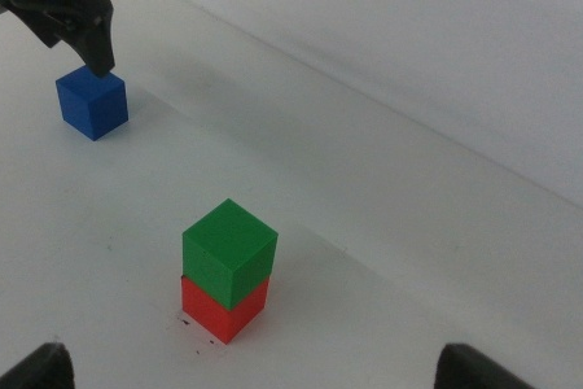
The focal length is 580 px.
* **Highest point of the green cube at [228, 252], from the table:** 116 millimetres
